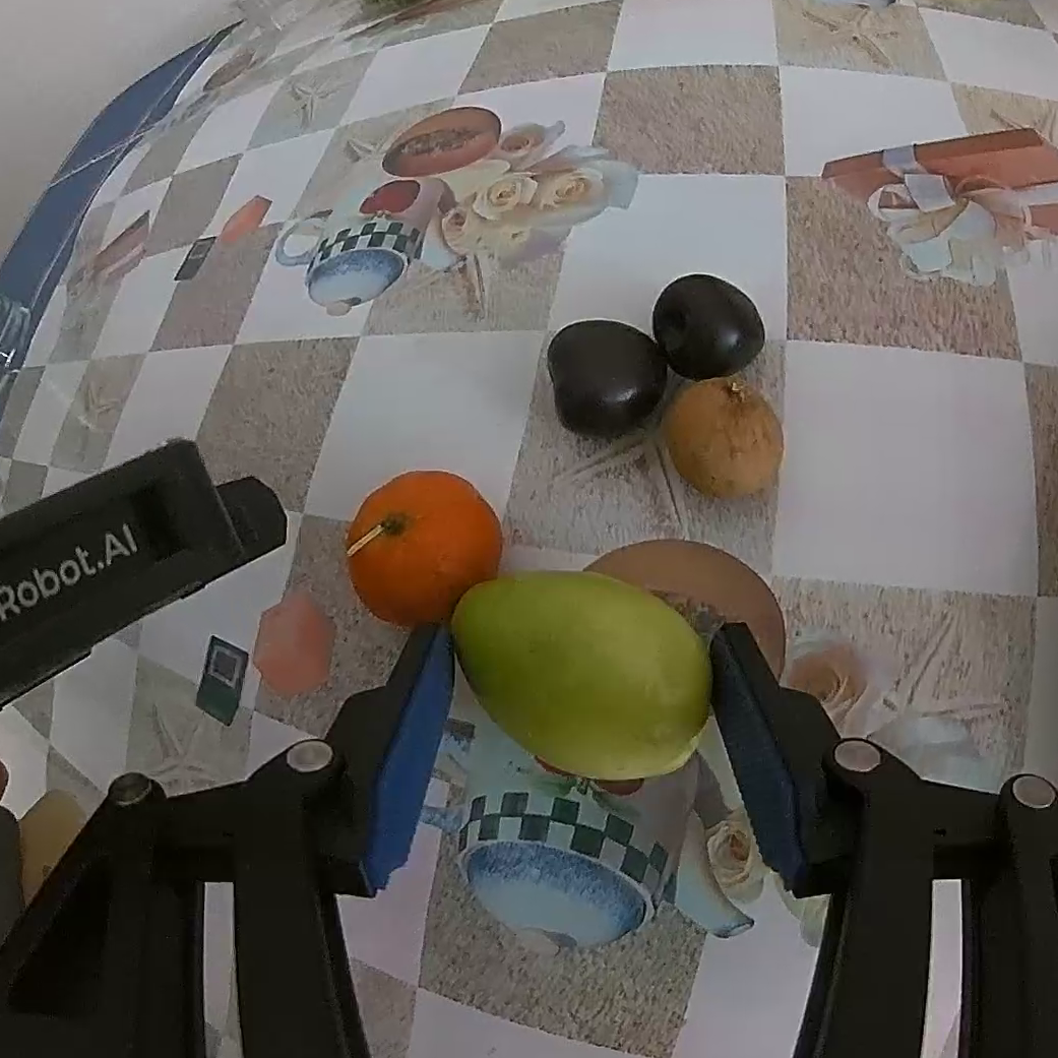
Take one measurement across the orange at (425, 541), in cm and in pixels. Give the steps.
Physical size ≈ 3.7 cm
Edge pixels: (360, 600), (480, 493)
Size in the image = sqrt((480 - 360)^2 + (600 - 493)^2) = 161 px
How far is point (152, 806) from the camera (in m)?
0.057
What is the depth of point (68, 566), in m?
0.066
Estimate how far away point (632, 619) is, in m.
0.106
